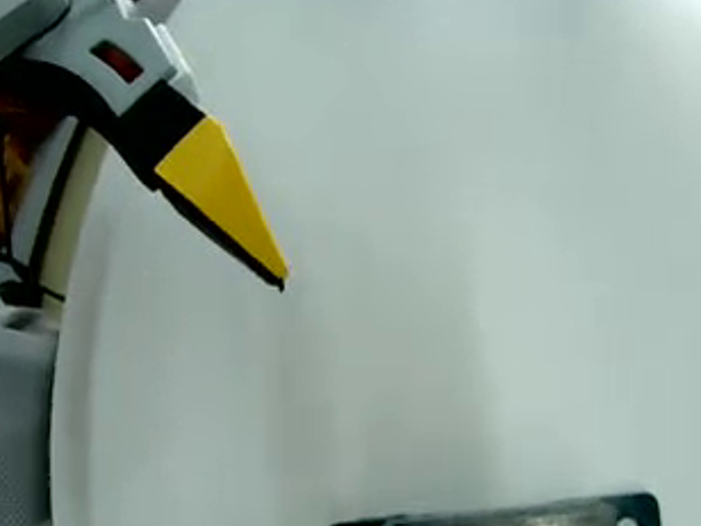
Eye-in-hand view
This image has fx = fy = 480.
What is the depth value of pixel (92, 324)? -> 0.262 m.
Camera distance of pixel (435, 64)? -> 0.290 m.
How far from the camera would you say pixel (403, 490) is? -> 0.177 m.
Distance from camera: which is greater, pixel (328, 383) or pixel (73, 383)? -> Pixel (73, 383).
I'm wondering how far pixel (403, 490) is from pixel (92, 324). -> 0.207 m.
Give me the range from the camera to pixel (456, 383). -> 0.192 m.
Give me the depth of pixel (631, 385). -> 0.173 m.
